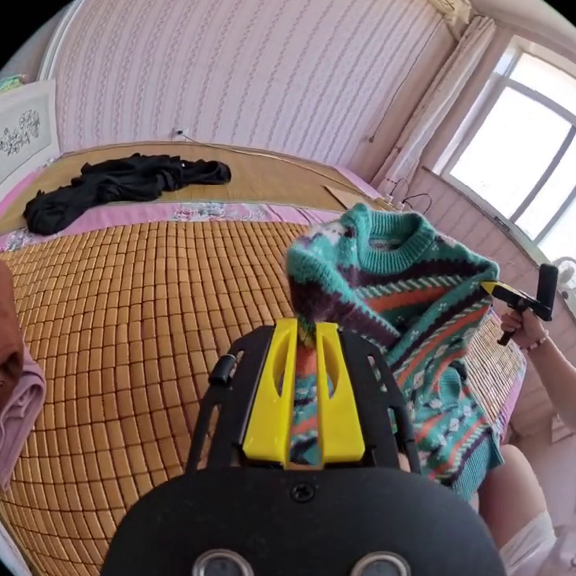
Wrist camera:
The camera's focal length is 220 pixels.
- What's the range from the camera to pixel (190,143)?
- Approx. 1042 millimeters.
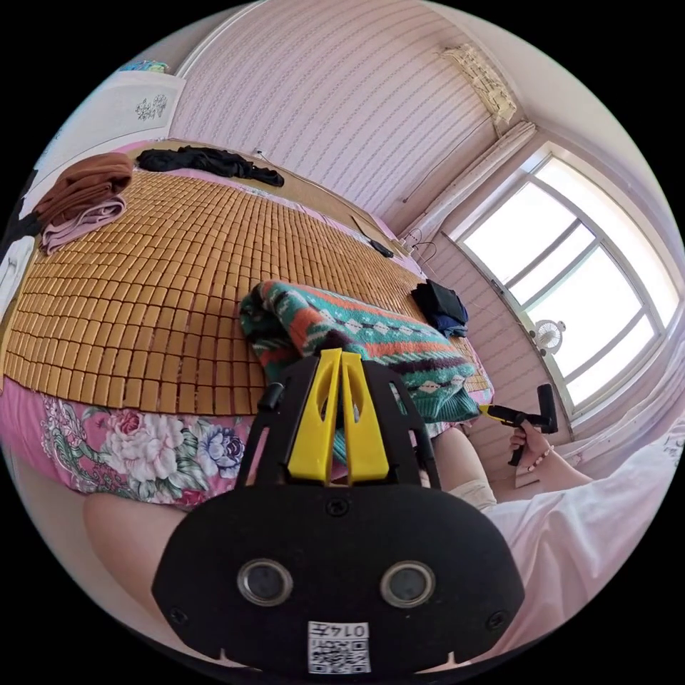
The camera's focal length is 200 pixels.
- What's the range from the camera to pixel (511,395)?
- Approx. 1110 millimeters.
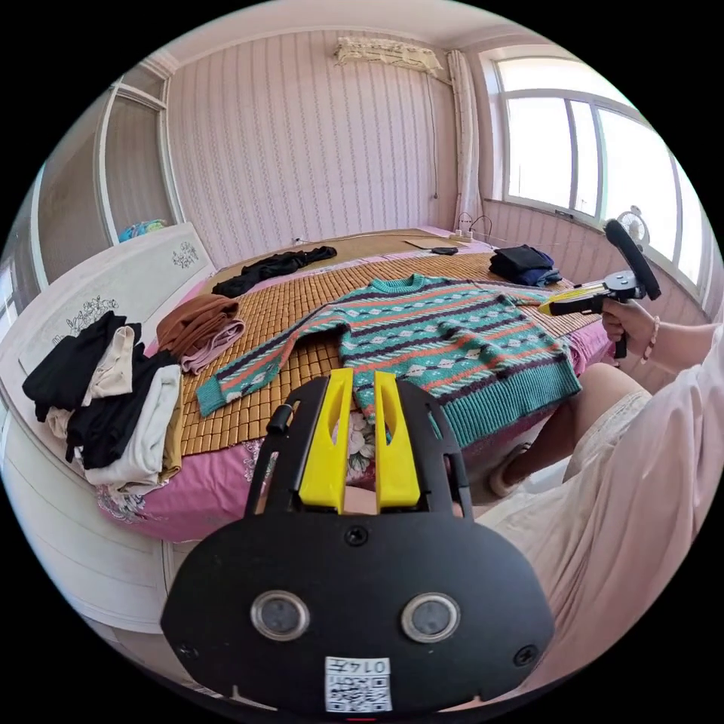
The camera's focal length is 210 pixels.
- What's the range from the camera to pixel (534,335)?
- Approx. 414 millimeters.
